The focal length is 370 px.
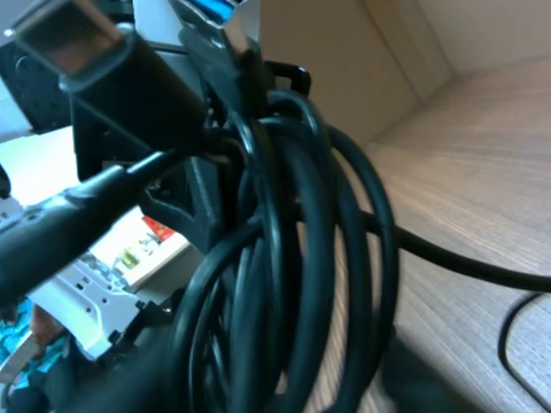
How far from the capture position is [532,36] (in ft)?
2.118

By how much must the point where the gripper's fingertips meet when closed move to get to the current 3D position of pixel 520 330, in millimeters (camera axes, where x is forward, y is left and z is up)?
(196, -195, -66)

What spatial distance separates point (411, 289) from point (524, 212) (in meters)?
0.147

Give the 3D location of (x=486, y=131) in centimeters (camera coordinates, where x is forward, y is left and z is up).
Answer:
(59.0, -34.2, 12.2)

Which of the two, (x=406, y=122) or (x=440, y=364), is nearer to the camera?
(x=440, y=364)

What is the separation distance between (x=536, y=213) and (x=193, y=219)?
39.8 cm

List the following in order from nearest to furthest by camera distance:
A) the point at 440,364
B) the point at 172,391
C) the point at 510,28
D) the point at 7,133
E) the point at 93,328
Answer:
the point at 172,391 → the point at 7,133 → the point at 440,364 → the point at 93,328 → the point at 510,28

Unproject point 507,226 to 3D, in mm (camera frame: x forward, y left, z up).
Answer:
(392, -251, -22)

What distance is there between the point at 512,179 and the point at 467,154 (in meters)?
0.130

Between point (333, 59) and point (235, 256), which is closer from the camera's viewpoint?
point (235, 256)

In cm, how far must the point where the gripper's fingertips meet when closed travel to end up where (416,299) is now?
34.4

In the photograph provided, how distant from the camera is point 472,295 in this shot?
35.2cm

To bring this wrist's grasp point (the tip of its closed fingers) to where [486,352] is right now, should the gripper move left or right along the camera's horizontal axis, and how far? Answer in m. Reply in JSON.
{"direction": "right", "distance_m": 0.169}

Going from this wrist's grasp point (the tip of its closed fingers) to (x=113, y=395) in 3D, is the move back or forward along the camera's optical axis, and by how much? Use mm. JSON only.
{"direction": "back", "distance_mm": 32}

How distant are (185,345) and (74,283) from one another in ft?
1.234

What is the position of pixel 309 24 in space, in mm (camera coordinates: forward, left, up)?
(871, -81, 429)

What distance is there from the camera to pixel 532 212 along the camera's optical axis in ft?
1.259

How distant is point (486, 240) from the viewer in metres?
0.397

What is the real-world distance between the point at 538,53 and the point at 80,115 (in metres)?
0.789

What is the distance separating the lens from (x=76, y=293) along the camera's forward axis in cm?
39.8

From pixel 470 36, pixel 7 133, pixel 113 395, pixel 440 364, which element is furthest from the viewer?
pixel 470 36

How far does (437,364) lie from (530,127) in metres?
0.381

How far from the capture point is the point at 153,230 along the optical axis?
2538mm

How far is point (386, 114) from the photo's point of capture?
932 mm

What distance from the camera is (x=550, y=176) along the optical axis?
40.9cm

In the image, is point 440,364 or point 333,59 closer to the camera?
point 440,364

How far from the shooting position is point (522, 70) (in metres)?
0.675
